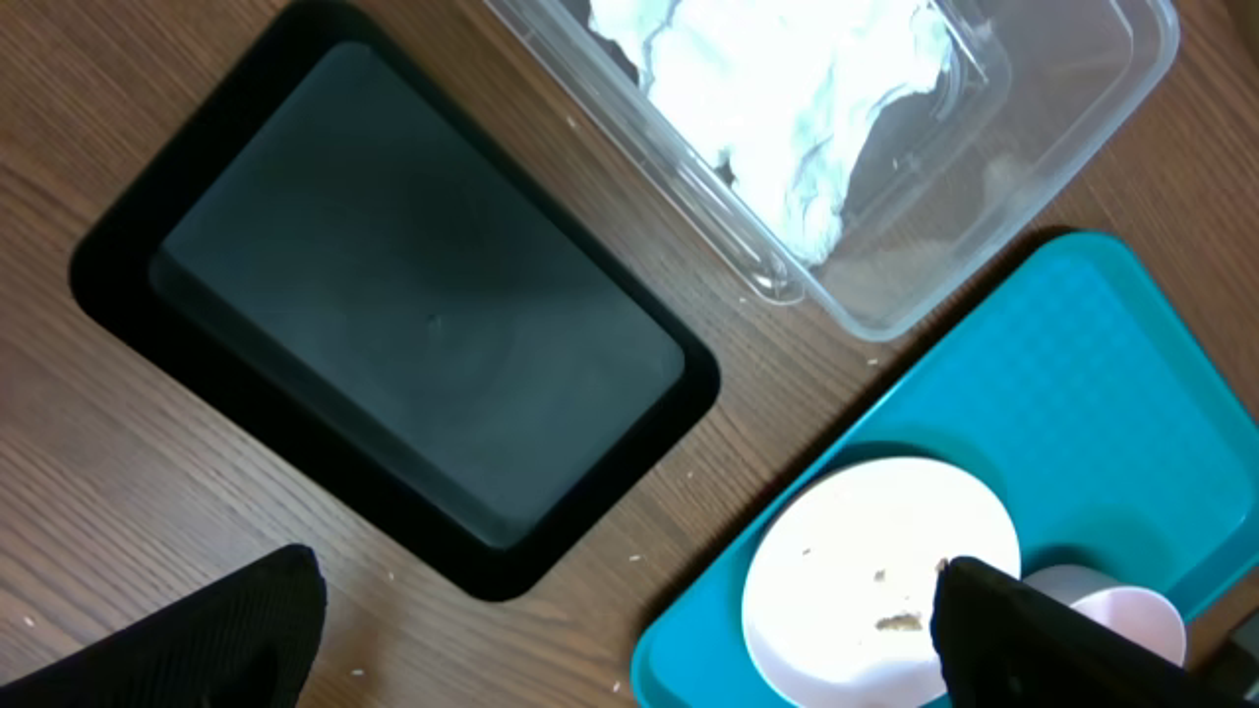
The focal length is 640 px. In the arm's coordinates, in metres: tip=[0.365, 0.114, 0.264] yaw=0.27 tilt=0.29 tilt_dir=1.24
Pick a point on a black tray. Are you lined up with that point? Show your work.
Black tray: pixel (335, 264)
Where the gripper would land: (553, 312)
Gap right in the picture ≈ -0.113 m
Gap up in the picture ≈ 0.027 m
Picture right, in the arm's axes = (cos(yaw), sin(yaw)) = (cos(0.27), sin(0.27)) = (0.964, 0.267)
Picture up, in the arm's axes = (-sin(yaw), cos(yaw)) = (-0.267, 0.964)
Move = gap right * picture right + gap up * picture up = -0.113 * (0.964, 0.267) + 0.027 * (-0.267, 0.964) = (-0.116, -0.004) m
Target = tip + move = (0.365, 0.114) + (-0.116, -0.004) = (0.249, 0.110) m
Length of the move = sqrt((-0.116)^2 + (-0.004)^2) = 0.116 m
Lined up (within 0.02 m)? 0.116 >= 0.02, so no
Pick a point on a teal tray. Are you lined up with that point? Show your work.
Teal tray: pixel (1069, 400)
Where the gripper would land: (553, 312)
Gap right in the picture ≈ 0.333 m
Gap up in the picture ≈ -0.062 m
Picture right, in the arm's axes = (cos(yaw), sin(yaw)) = (cos(0.27), sin(0.27)) = (0.964, 0.267)
Picture up, in the arm's axes = (-sin(yaw), cos(yaw)) = (-0.267, 0.964)
Move = gap right * picture right + gap up * picture up = 0.333 * (0.964, 0.267) + (-0.062) * (-0.267, 0.964) = (0.338, 0.029) m
Target = tip + move = (0.365, 0.114) + (0.338, 0.029) = (0.703, 0.143) m
Length of the move = sqrt(0.338^2 + 0.029^2) = 0.339 m
Lined up (within 0.02 m)? 0.339 >= 0.02, so no
